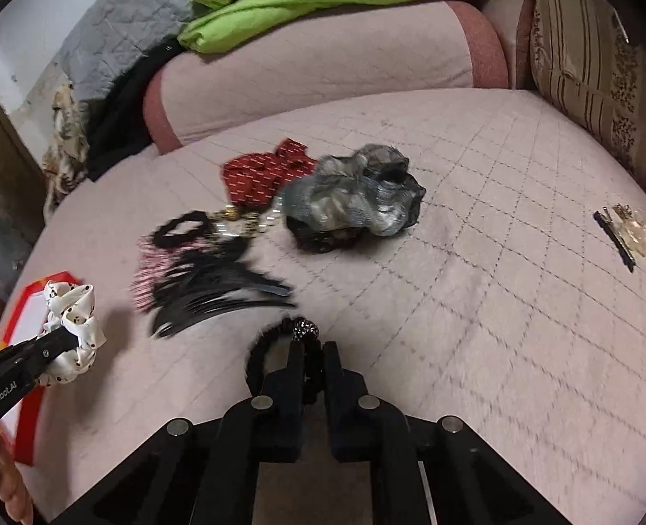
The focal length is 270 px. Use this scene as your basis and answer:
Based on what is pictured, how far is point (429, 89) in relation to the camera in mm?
381

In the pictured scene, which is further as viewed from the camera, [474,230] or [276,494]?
[474,230]

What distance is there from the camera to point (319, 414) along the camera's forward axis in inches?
4.87

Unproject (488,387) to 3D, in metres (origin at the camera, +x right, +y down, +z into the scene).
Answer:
(0.086, 0.062, 0.109)

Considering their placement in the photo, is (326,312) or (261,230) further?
(261,230)

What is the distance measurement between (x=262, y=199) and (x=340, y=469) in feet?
0.677

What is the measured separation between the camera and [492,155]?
22.4 cm

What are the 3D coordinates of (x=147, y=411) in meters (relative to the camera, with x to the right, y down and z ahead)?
(-0.121, 0.102, 0.138)

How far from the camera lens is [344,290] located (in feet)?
0.559

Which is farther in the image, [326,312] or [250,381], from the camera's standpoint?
[326,312]

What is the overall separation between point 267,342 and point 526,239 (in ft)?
0.632

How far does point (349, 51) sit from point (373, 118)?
19.1 cm

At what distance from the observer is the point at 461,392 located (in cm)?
11.3

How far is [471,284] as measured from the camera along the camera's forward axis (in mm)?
150

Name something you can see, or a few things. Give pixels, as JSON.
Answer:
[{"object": "sparkly bead", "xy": [305, 329]}]

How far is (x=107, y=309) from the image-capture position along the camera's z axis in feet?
0.702

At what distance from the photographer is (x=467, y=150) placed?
0.235 m

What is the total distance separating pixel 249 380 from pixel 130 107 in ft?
2.327
